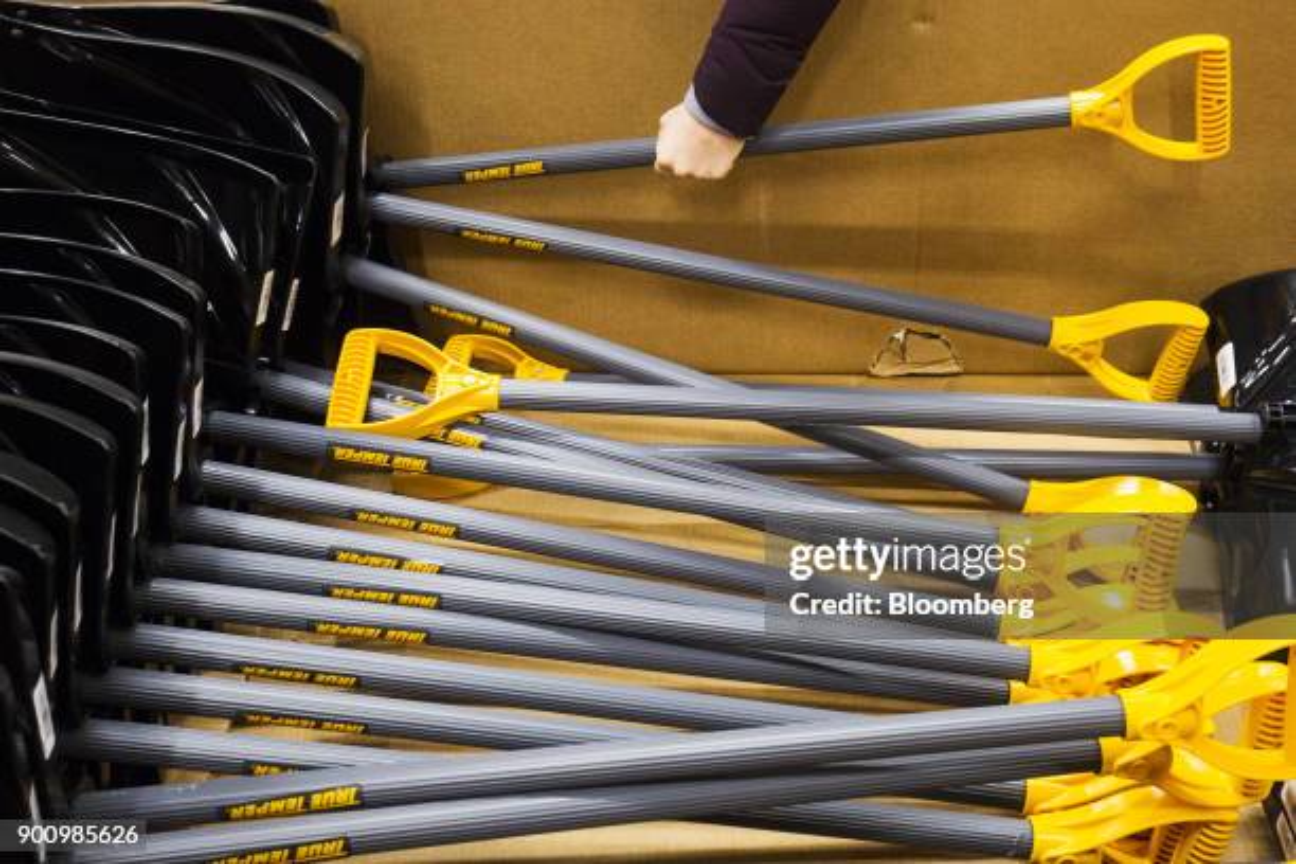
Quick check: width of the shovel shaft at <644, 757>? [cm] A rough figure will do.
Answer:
Close to 4 centimetres.
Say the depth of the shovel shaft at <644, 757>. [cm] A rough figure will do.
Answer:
205 centimetres, roughly.
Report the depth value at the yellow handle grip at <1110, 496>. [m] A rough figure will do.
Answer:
I'd say 2.27 metres.
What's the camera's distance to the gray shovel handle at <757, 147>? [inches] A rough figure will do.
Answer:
About 95 inches.
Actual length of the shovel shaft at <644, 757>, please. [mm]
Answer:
My estimate is 965 millimetres.
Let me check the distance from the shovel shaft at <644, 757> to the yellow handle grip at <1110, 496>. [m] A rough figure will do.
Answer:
Looks like 0.58 metres.
